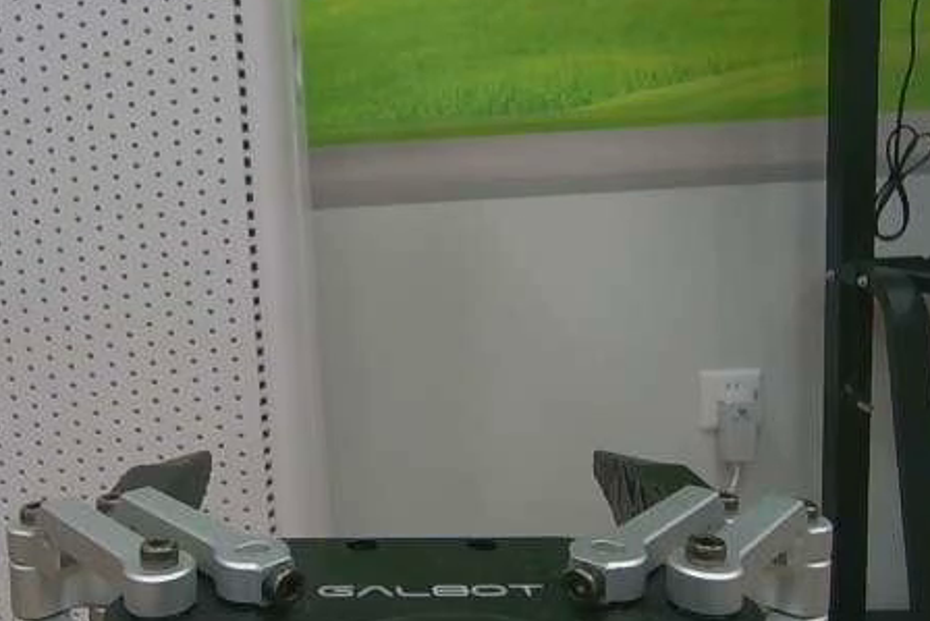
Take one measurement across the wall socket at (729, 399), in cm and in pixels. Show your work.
Real size ≈ 7.8 cm
Edges: (700, 399), (760, 399)
Apparent size = 760 - 700 = 60 px
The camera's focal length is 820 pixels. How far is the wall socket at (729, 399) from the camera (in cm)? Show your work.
Distance from the camera = focal length * real size / apparent size = 820 * 7.8 / 60 = 106.6 cm
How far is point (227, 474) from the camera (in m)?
0.663
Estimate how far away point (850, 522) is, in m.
1.016
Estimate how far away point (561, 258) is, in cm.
111.2
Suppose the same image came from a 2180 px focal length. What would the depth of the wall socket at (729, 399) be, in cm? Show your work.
Distance from the camera = focal length * real size / apparent size = 2180 * 7.8 / 60 = 283.4 cm
